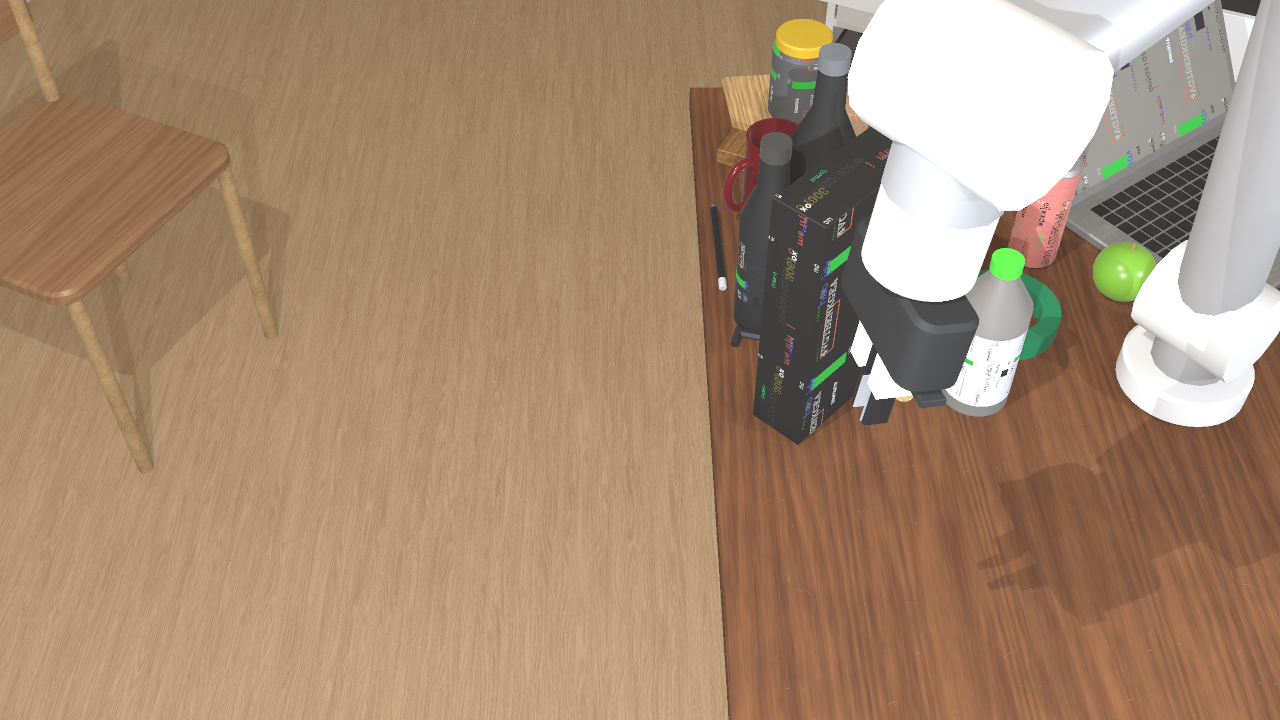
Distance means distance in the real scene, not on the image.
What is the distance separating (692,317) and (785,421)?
1.420 meters

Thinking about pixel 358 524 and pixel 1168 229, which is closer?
pixel 1168 229

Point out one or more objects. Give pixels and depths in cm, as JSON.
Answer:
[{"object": "jar", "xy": [795, 67], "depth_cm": 157.9}, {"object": "pen", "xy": [718, 248], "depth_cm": 148.0}]

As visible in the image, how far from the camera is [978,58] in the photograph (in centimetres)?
68.7

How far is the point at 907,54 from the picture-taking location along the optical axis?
71.1 centimetres

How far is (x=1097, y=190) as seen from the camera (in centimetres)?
154.1

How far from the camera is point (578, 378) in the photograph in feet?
8.478

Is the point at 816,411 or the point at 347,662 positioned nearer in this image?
the point at 816,411

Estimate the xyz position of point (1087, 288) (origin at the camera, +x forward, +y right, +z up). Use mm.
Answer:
(1447, 490, 78)

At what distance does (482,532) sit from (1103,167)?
4.115 feet

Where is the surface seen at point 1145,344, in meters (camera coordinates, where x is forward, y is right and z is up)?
(1.339, 0.512, 0.016)

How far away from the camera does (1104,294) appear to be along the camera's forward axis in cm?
142.2

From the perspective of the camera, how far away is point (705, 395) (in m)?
2.552

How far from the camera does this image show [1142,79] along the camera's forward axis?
1.552 metres

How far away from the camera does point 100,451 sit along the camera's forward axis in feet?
8.074

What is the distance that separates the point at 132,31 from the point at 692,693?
2.369m

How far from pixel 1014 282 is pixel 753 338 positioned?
0.288 meters

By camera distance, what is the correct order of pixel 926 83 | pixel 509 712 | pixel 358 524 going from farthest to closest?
pixel 358 524
pixel 509 712
pixel 926 83
